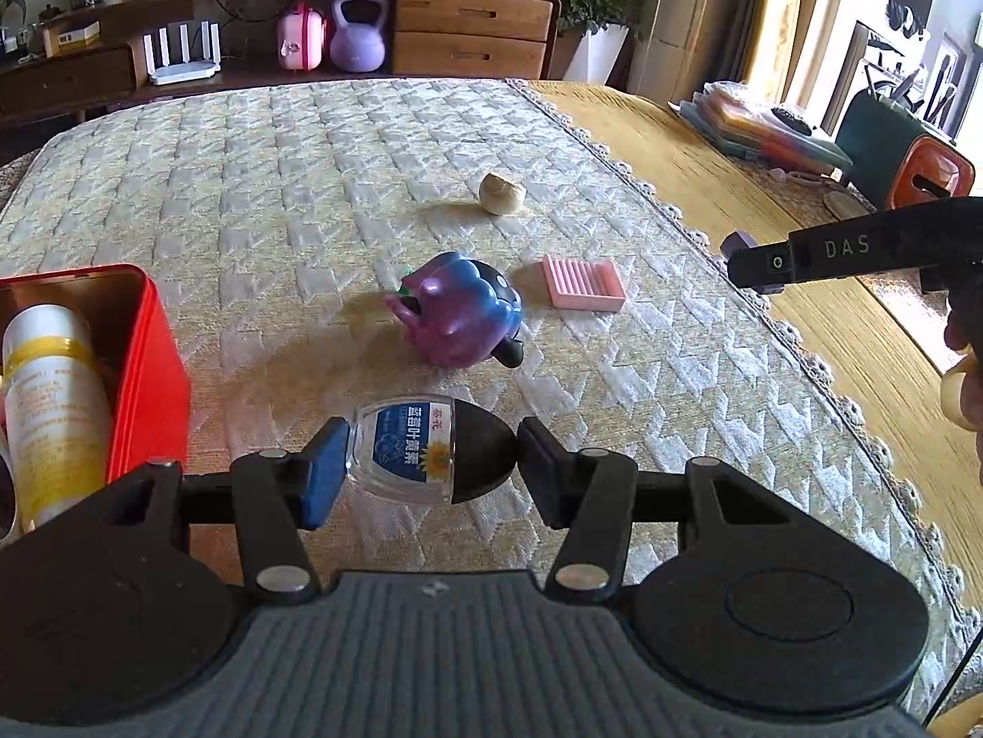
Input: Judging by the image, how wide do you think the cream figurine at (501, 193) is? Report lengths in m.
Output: 0.031 m.
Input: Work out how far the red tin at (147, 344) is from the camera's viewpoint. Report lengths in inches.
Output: 6.2 in.
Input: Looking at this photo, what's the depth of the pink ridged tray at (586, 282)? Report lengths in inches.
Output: 11.2 in.
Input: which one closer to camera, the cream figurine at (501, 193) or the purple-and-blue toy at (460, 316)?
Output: The purple-and-blue toy.
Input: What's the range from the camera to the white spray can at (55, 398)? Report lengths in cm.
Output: 13.9 cm.
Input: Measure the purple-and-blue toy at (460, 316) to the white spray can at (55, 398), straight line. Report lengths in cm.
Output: 15.9 cm.
